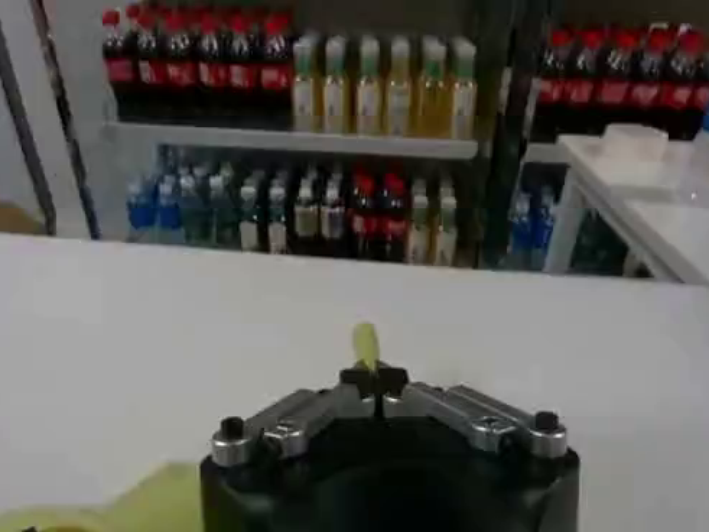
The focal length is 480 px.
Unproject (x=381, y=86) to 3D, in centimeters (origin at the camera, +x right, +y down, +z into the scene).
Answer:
(6.2, -40.5, 108.5)

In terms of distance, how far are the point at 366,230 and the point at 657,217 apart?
2.339ft

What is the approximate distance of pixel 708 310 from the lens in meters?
0.408

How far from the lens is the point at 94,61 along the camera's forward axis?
3.779ft

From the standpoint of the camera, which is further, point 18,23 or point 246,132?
point 18,23

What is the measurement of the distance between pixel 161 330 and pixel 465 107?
0.916m

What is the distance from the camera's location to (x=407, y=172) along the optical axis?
1299 mm

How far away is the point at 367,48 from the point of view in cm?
105.9

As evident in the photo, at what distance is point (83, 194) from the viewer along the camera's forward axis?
1.142 metres

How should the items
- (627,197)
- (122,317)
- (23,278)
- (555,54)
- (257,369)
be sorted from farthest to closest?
1. (555,54)
2. (627,197)
3. (23,278)
4. (122,317)
5. (257,369)

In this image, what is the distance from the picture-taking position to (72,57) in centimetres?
115.4

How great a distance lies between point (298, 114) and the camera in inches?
43.99

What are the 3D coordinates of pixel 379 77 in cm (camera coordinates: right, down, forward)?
(5.5, -42.1, 107.6)

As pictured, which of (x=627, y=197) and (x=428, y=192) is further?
(x=428, y=192)

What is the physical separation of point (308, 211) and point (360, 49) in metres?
0.391

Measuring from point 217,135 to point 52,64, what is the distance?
35.3 cm

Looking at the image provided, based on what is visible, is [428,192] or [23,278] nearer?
[23,278]

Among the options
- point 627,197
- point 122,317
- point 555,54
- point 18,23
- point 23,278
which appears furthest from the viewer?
point 18,23

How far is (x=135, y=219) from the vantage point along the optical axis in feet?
4.081

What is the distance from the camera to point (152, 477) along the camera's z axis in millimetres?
250

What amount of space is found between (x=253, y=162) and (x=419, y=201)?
1.661 feet

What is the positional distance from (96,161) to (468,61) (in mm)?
959

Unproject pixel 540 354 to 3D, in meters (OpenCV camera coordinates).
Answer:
(0.137, 0.065, 0.347)
